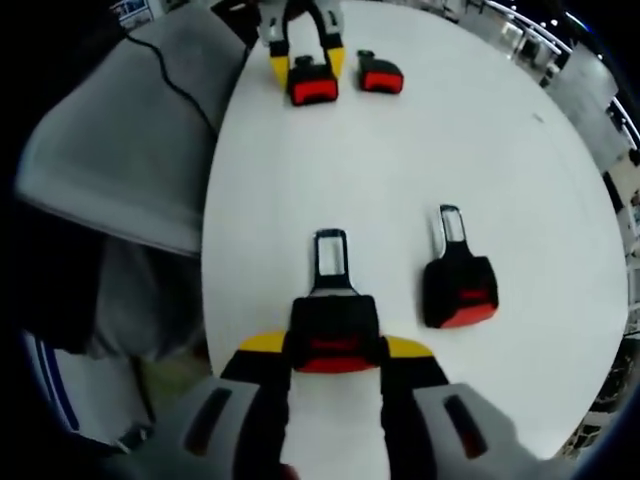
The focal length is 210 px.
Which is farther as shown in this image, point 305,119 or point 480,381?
point 305,119

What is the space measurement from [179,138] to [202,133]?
0.042m

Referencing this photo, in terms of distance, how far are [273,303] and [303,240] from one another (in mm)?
49

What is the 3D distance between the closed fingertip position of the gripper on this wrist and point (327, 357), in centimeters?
2.4

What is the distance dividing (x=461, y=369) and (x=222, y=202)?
9.37 inches

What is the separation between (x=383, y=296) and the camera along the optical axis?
0.138 m

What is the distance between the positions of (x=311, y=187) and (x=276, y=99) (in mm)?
140

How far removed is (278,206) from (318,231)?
1.54 inches

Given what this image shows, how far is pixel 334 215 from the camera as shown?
15.5 centimetres

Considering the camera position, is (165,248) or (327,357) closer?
(327,357)

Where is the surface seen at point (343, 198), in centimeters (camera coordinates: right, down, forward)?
(1.2, -3.5, 15.9)

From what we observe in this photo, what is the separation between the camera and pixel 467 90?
22.4 cm

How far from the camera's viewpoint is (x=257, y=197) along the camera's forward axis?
6.34 inches

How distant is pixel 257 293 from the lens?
0.139m

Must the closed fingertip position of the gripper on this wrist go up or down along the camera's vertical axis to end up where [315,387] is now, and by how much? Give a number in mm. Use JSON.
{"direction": "down", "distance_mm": 35}

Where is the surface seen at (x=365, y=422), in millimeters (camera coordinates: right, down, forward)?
(27, 128, 110)

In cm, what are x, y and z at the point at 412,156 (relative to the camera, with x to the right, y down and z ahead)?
(7.8, -8.2, 17.2)

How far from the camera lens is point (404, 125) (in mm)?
185

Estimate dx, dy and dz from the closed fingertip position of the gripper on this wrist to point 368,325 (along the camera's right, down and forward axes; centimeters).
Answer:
(1.9, -1.6, -1.3)

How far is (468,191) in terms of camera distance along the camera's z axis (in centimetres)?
16.2

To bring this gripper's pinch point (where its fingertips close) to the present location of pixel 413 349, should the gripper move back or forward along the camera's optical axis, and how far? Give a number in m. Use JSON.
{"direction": "back", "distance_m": 0.039}

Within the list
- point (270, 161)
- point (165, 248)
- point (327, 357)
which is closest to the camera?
point (327, 357)

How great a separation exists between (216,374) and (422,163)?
247mm

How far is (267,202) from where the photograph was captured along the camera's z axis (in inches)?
6.27

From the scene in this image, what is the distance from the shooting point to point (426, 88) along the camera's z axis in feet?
0.700

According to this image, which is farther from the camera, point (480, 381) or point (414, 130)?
point (414, 130)

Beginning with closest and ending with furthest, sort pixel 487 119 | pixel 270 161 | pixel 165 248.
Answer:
pixel 165 248
pixel 270 161
pixel 487 119
